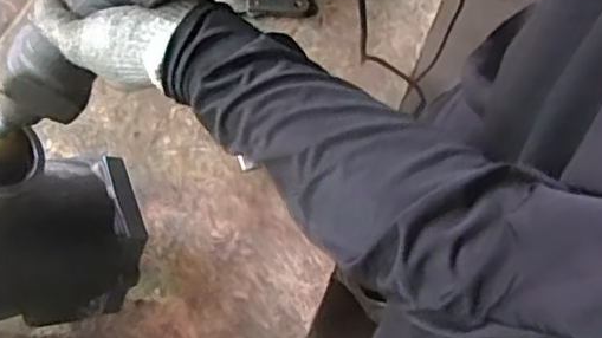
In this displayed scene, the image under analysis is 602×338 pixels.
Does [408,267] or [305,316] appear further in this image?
[305,316]

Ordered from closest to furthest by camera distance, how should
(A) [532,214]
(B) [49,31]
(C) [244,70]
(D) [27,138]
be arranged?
(A) [532,214] < (C) [244,70] < (B) [49,31] < (D) [27,138]

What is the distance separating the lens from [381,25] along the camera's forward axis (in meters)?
1.048

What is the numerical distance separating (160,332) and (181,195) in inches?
7.16

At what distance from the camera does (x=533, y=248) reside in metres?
0.291

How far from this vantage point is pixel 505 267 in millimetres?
307

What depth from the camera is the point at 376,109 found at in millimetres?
390

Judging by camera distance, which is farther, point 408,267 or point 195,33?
point 195,33

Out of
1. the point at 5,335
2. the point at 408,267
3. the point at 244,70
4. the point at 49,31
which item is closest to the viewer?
the point at 408,267

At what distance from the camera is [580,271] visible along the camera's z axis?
26.4 cm

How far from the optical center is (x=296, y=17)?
1.038m

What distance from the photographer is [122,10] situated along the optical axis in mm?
435

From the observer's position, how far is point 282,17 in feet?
3.397

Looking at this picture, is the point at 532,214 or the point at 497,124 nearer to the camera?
the point at 532,214

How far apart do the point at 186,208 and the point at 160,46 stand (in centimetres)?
50.1

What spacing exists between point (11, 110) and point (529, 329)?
400mm

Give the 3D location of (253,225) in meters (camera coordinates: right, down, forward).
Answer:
(-0.063, 0.074, 0.904)

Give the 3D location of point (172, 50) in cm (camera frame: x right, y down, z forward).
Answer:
(-7.9, -7.3, 41.8)

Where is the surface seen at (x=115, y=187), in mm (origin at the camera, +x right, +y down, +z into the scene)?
(-206, 20, 754)

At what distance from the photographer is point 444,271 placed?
1.100 feet

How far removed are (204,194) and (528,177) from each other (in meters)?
0.624

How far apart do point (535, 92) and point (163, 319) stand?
578 millimetres

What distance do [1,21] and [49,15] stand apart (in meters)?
0.647
